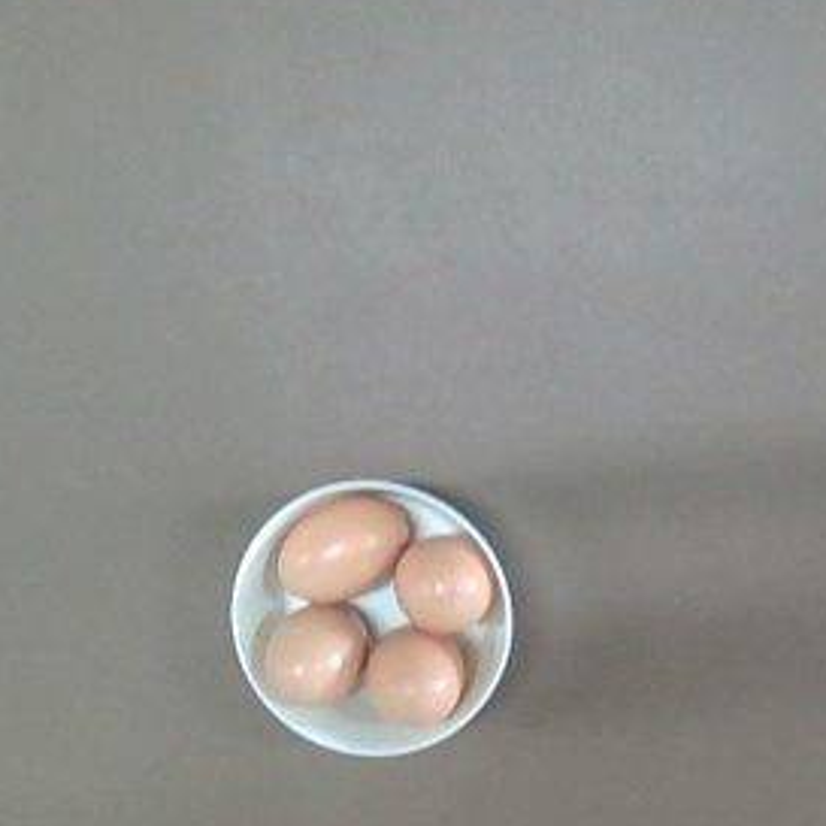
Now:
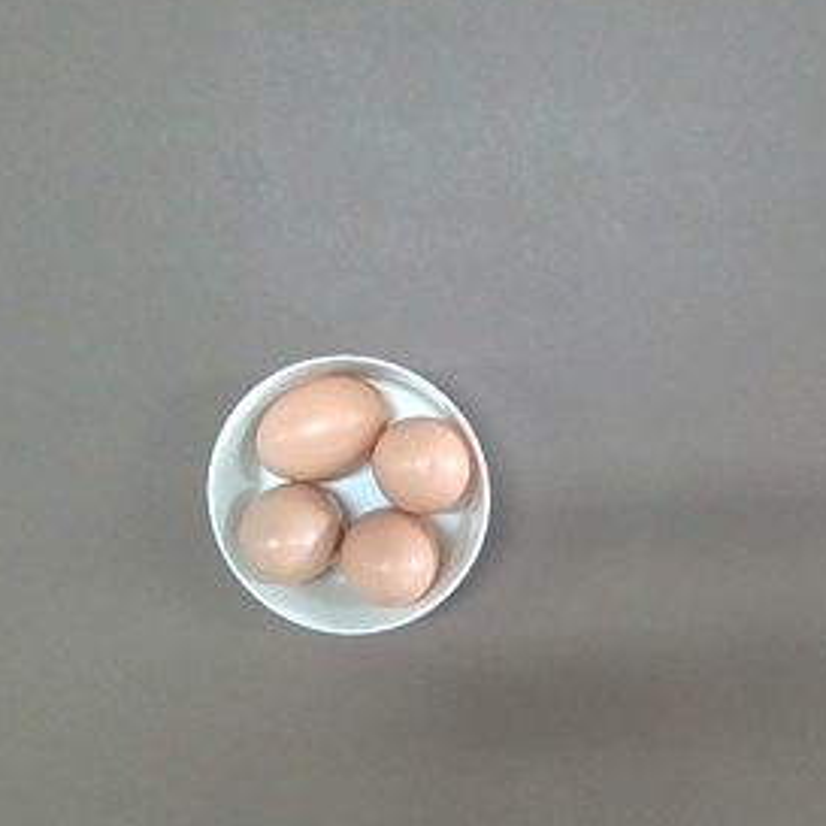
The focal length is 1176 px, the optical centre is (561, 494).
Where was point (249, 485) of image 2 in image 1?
[273, 607]
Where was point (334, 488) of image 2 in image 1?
[358, 604]
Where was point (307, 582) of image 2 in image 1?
[334, 702]
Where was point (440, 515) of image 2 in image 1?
[464, 630]
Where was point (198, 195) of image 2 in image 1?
[212, 319]
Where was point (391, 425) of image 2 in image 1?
[412, 543]
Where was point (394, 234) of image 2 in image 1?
[408, 349]
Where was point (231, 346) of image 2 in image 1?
[251, 466]
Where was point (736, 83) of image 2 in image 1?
[747, 182]
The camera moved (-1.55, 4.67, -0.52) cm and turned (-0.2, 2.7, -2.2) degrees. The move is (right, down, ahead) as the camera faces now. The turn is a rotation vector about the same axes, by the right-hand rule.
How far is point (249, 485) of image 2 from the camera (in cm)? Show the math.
In image 1: (273, 607)
Lens distortion: small
With the camera's turn undone = (273, 607) rotated by (0.2, -2.7, 2.2) degrees = (210, 592)
Parallax in y = 592 - 485 = 107 px
Pixels from centre = 592 - 494 = 98 px
Depth = (focal length * move down - pixels from centre * move ahead) / parallax = (1176 * 4.67 - 98 * (-0.52)) / 107 = (5491.92 - (-50.96)) / 107 = 5542.88 / 107 = 51.8 cm
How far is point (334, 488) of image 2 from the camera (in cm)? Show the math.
In image 1: (358, 604)
Lens distortion: small
With the camera's turn undone = (358, 604) rotated by (0.2, -2.7, 2.2) degrees = (296, 592)
Parallax in y = 592 - 488 = 104 px
Pixels from centre = 592 - 494 = 98 px
Depth = (focal length * move down - pixels from centre * move ahead) / parallax = (1176 * 4.67 - 98 * (-0.52)) / 104 = (5491.92 - (-50.96)) / 104 = 5542.88 / 104 = 53.3 cm
